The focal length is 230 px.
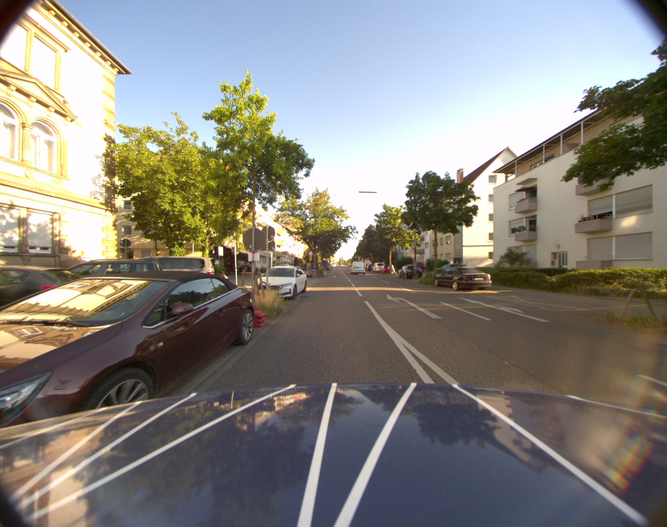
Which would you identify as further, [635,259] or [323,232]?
[323,232]

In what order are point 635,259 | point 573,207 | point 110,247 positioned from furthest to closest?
point 573,207, point 635,259, point 110,247

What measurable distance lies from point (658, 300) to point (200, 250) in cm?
3303

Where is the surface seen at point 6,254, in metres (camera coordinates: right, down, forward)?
(-13.06, -0.47, 9.31)

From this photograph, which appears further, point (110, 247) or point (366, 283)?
point (366, 283)

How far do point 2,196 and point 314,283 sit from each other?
15905 mm

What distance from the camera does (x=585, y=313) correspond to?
8.04m

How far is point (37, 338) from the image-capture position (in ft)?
6.88

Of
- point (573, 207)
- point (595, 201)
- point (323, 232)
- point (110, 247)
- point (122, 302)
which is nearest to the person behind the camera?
point (122, 302)

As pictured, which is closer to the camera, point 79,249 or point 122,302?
point 122,302

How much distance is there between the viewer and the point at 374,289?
14.7 meters

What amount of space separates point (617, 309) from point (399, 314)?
8242mm

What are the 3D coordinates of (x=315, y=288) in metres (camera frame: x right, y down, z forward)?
(-1.34, 1.51, 15.86)

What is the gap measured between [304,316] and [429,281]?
13605mm

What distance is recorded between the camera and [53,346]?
199cm

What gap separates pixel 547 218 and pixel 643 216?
6.68 meters

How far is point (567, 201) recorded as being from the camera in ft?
62.3

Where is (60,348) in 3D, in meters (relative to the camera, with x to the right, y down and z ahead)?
(-2.30, 0.69, 1.97)

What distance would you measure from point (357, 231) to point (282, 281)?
20694 millimetres

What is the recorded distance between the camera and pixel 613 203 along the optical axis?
15897mm

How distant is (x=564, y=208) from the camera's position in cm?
1925

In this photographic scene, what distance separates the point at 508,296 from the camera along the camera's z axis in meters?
12.0

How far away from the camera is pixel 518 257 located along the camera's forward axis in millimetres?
24017
